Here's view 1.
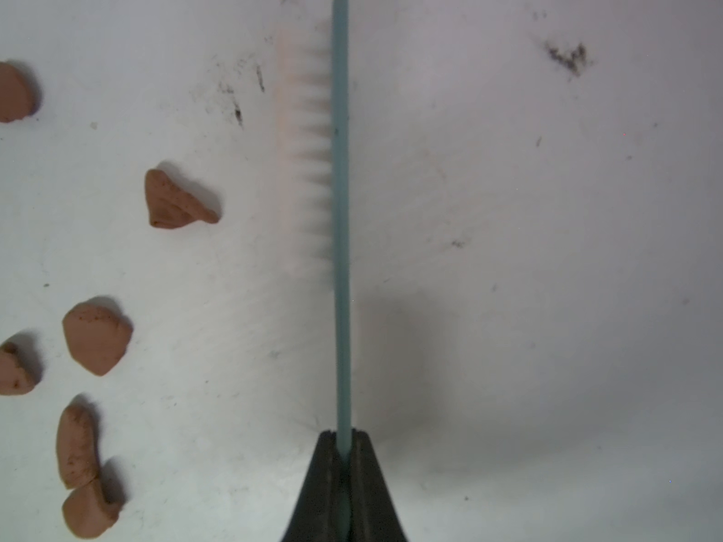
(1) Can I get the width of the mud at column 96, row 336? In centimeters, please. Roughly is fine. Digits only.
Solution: 3
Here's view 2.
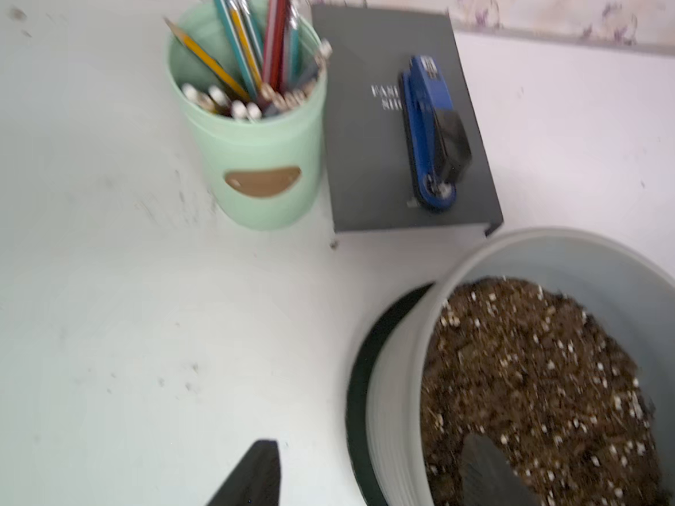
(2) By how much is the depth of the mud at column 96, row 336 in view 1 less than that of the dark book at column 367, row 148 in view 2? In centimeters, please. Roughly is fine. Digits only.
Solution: 27
